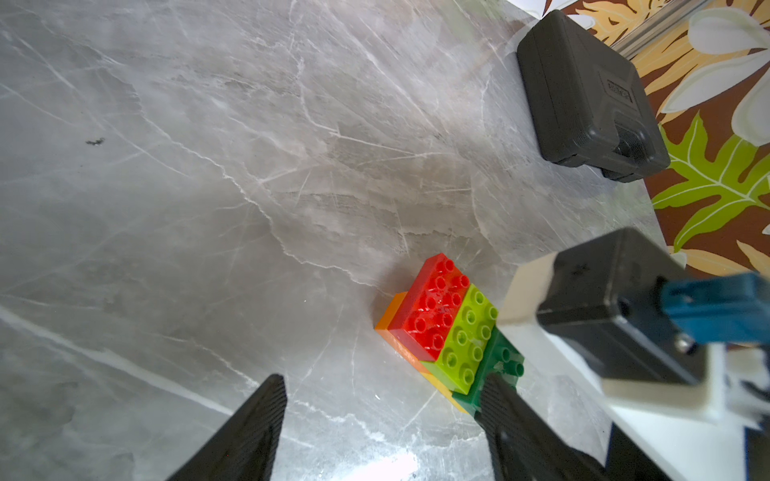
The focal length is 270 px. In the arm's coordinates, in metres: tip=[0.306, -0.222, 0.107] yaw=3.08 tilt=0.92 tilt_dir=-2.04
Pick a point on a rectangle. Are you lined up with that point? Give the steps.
Rectangle: pixel (442, 320)
Going straight down, the gripper lands at: (315, 368)
Offset right in the picture ≈ 0.071 m
Offset up in the picture ≈ 0.027 m
Picture right, in the arm's axes = (cos(yaw), sin(yaw)) = (cos(3.08), sin(3.08)) = (-0.998, 0.062)
Picture up, in the arm's axes = (-sin(yaw), cos(yaw)) = (-0.062, -0.998)
Move = offset right * picture right + offset up * picture up = 0.071 * (-0.998, 0.062) + 0.027 * (-0.062, -0.998) = (-0.073, -0.023) m
Goal = tip + move = (0.306, -0.222) + (-0.073, -0.023) = (0.233, -0.245) m
Length of the move = sqrt((-0.073)^2 + (-0.023)^2) = 0.077 m
Lined up (within 0.02 m)? 0.077 >= 0.02, so no
